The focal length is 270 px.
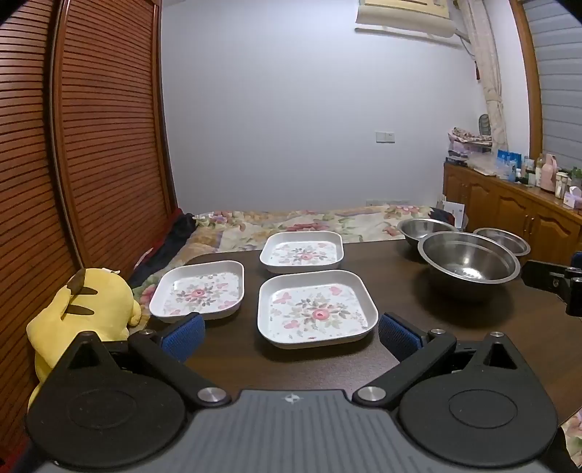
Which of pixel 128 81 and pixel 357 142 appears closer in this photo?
pixel 128 81

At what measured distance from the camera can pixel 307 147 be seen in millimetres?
2102

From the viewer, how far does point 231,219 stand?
4.908 feet

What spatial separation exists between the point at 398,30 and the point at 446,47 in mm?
485

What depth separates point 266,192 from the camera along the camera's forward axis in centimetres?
226.4

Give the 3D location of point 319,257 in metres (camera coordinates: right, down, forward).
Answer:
(0.048, 0.007, 0.506)

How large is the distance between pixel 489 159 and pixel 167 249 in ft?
7.285

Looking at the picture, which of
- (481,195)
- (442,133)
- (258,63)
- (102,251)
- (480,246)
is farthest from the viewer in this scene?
(442,133)

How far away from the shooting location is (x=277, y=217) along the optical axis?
157.3 cm

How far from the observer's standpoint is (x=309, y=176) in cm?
220.4

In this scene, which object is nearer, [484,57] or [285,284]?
[285,284]

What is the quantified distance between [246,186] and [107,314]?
181.8cm

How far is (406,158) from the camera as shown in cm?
211.1

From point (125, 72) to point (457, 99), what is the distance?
2501 millimetres

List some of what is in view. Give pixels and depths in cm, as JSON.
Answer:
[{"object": "yellow plush toy", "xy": [91, 309], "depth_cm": 55.1}, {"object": "dark wooden worktop", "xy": [437, 320], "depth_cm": 32.2}]

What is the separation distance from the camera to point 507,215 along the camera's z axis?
1.327 m

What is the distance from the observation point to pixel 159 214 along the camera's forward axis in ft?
4.091

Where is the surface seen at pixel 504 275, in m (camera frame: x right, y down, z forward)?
(0.319, 0.033, 0.321)
